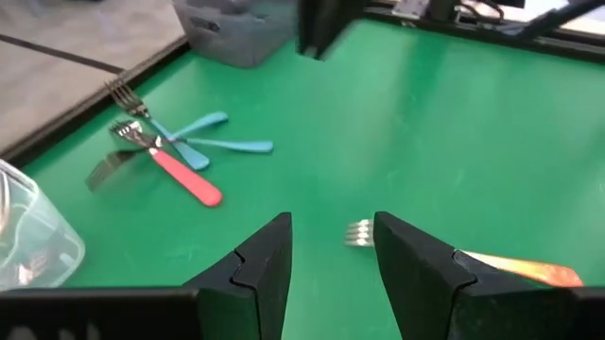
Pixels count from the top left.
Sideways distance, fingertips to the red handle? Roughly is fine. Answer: left by 12 centimeters
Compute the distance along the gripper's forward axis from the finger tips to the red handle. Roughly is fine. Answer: 19 centimeters
